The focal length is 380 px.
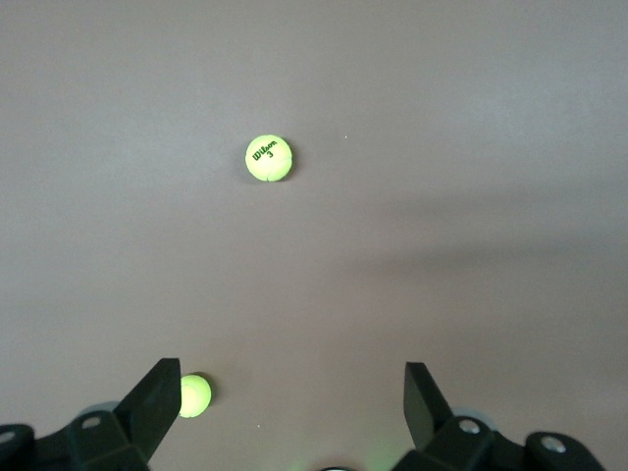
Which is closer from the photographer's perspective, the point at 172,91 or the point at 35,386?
the point at 172,91

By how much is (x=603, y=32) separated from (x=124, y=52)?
724mm

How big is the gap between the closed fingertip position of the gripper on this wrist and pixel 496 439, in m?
0.081

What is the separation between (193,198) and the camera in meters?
0.614

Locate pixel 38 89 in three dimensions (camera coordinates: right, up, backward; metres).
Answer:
(-0.432, 0.233, -0.585)

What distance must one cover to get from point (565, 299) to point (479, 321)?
150 mm

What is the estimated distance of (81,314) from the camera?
65.1 cm

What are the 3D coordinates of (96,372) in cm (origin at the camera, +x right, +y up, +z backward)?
(-39.2, -23.6, -67.0)

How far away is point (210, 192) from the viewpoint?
612mm

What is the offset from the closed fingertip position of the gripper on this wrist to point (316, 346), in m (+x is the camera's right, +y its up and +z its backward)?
(0.009, -0.123, -0.494)

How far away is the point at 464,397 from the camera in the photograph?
67.3 centimetres

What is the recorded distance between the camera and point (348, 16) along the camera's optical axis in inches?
22.16

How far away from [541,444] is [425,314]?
1.862 feet

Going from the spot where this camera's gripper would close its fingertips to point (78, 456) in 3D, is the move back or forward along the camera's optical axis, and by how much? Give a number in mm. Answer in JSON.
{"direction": "back", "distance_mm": 70}

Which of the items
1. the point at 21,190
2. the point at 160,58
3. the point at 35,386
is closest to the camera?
the point at 160,58

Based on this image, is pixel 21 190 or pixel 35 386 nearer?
pixel 21 190

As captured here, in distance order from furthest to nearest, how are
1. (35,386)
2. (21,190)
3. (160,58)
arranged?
(35,386)
(21,190)
(160,58)

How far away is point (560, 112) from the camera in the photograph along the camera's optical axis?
0.587 meters

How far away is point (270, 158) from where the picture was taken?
54.1cm

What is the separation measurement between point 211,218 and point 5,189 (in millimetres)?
338

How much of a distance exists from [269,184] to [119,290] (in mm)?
315

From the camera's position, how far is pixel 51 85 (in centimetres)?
58.4

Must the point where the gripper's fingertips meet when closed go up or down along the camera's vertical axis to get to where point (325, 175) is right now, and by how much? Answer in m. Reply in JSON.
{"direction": "up", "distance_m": 0.165}

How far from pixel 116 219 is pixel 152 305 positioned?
0.156 m

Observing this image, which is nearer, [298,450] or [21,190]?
[21,190]

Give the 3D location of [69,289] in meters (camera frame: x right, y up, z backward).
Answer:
(-0.422, -0.086, -0.642)

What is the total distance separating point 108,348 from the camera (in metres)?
0.662
